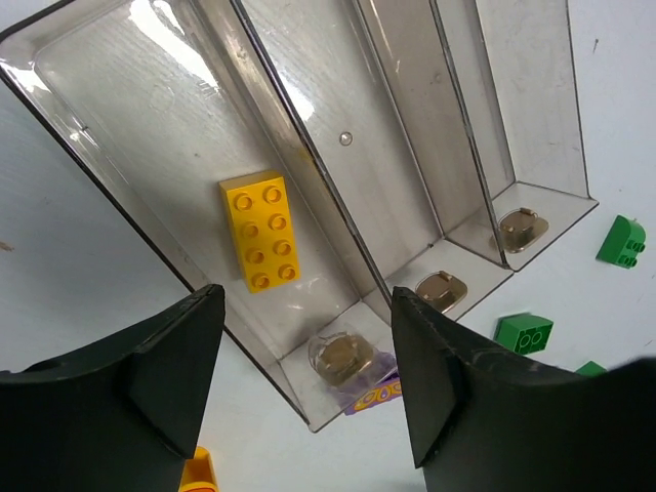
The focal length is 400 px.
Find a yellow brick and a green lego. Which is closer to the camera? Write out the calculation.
Yellow brick: at (256, 197), depth ≈ 21.2 cm
Green lego: at (622, 245), depth ≈ 39.2 cm
Depths: 21.2 < 39.2
Answer: yellow brick
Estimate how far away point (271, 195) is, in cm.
21.5
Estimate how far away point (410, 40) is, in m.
0.24
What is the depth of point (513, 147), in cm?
30.0
